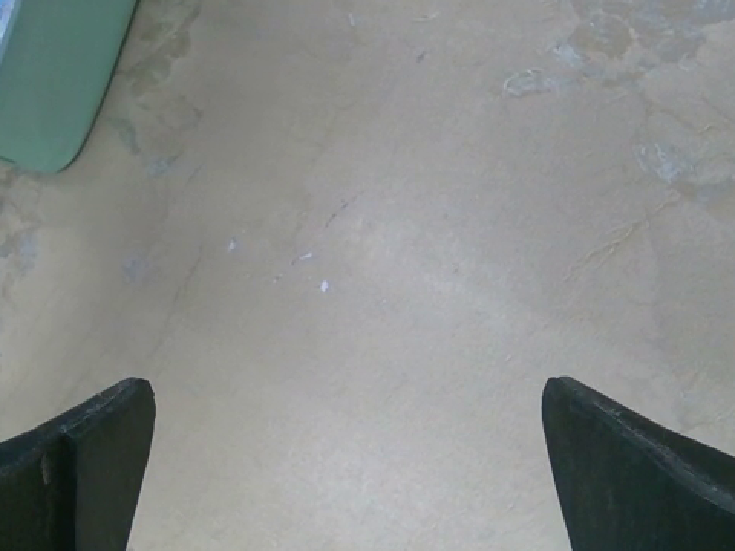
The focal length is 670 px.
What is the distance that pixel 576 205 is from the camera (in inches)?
12.85

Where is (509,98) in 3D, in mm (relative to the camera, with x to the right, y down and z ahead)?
(72, -90, 349)

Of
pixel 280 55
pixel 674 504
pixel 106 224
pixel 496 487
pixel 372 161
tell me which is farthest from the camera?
pixel 106 224

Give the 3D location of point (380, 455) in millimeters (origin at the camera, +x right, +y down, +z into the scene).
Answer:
(7, 96, 351)

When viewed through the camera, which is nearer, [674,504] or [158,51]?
[674,504]

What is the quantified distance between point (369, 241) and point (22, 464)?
0.29 m

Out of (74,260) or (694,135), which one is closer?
(694,135)

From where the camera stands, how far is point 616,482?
0.11m

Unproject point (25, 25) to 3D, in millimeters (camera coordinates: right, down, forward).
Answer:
(-210, -153, 412)

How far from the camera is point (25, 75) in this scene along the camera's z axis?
42.4cm

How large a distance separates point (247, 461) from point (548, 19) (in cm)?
29.2

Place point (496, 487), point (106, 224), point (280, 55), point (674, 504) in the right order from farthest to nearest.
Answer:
point (106, 224) → point (280, 55) → point (496, 487) → point (674, 504)

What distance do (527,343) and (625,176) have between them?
9.1 cm

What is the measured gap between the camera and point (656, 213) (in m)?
0.31

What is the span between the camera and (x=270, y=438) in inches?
15.06

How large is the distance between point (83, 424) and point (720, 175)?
0.949 ft

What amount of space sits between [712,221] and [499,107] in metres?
0.12

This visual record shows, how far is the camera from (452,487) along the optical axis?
33.2 centimetres

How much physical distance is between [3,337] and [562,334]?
41.1cm

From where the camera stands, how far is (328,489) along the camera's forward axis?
36.1cm

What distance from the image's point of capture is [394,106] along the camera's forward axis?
1.240 feet

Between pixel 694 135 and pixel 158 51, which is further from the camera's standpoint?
pixel 158 51

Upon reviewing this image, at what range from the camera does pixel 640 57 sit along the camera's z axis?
1.064 feet
